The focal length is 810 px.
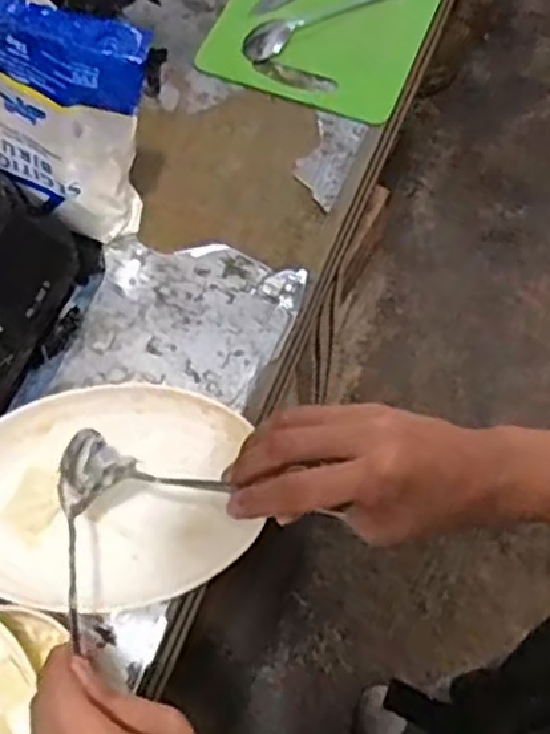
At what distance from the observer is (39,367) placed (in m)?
0.67

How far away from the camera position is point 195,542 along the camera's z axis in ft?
2.00

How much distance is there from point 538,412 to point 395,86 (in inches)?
34.49

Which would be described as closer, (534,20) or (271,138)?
(271,138)

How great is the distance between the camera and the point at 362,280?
5.157ft

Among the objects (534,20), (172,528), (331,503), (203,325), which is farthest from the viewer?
(534,20)

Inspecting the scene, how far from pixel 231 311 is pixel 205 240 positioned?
7.4 centimetres

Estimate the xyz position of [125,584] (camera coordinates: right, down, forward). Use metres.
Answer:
(-0.108, 0.156, 0.605)

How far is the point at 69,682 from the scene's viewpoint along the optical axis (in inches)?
16.61

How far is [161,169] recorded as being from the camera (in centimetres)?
72.8

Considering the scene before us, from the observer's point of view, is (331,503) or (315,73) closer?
(331,503)

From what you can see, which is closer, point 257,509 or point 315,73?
point 257,509

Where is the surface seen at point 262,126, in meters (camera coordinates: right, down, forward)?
(-0.012, -0.229, 0.748)

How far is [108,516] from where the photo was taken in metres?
0.62

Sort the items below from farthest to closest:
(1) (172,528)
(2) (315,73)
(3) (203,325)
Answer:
(2) (315,73) > (3) (203,325) > (1) (172,528)

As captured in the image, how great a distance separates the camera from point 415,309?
1560 millimetres

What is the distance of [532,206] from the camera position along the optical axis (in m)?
1.65

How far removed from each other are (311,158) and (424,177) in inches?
38.62

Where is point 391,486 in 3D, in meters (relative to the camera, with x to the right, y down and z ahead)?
(0.055, 0.056, 0.392)

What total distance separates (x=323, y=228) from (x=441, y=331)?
888 mm

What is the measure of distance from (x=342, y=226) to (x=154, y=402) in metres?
0.23

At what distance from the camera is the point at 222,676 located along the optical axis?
4.360 ft

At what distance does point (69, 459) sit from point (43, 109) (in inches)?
9.73
